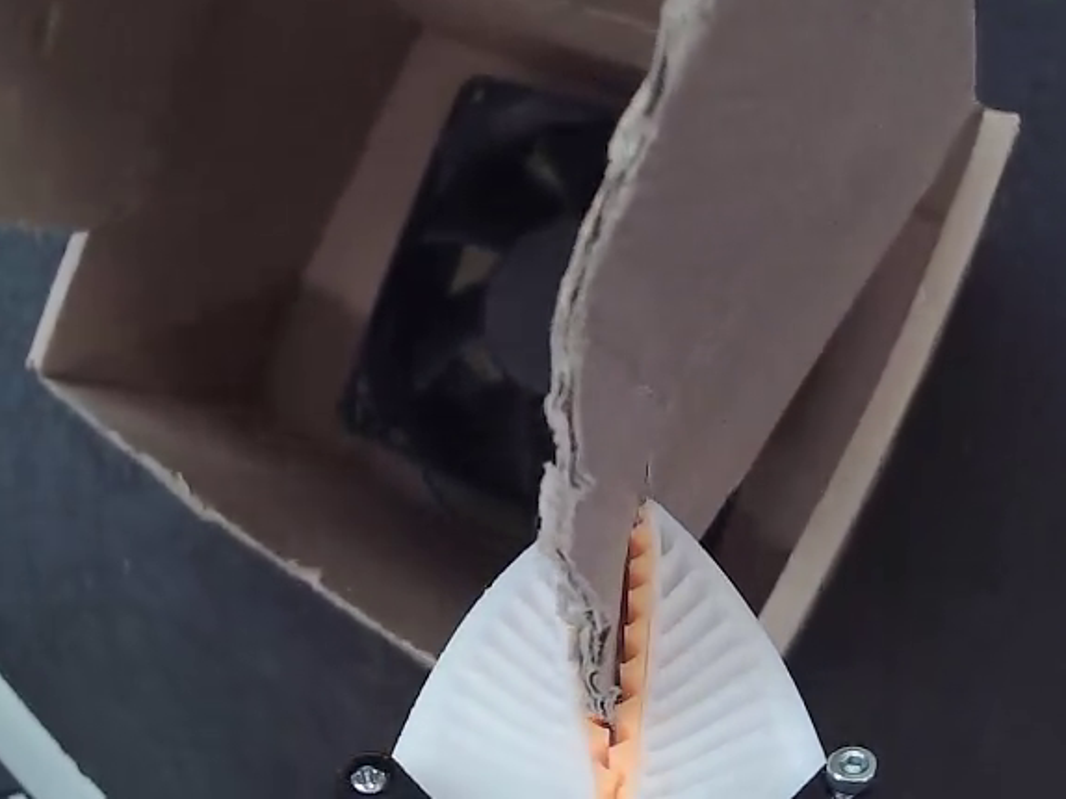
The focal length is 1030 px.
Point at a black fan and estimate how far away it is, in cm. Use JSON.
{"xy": [450, 376], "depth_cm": 24.3}
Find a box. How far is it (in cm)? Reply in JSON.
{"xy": [223, 82], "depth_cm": 21.8}
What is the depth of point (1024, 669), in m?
0.217
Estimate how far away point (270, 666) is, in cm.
27.6
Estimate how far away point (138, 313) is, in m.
0.226
